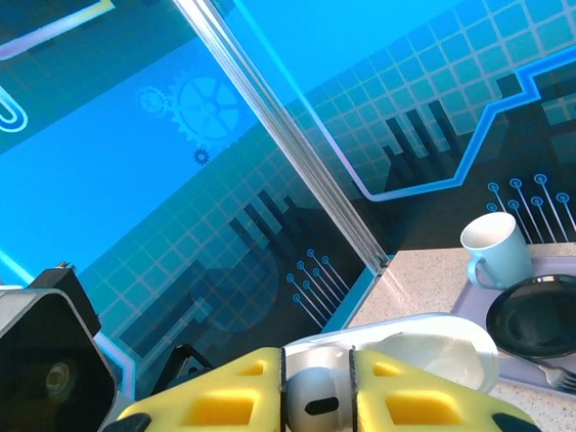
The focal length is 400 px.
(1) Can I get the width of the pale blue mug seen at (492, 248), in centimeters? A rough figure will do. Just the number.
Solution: 9
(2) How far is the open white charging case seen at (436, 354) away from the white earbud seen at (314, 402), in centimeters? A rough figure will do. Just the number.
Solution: 3
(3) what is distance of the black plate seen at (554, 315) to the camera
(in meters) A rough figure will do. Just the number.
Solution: 0.53
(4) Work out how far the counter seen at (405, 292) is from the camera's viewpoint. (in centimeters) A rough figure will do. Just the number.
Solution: 78
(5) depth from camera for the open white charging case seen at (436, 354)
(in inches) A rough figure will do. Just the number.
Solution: 4
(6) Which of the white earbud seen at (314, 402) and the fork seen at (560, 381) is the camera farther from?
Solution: fork
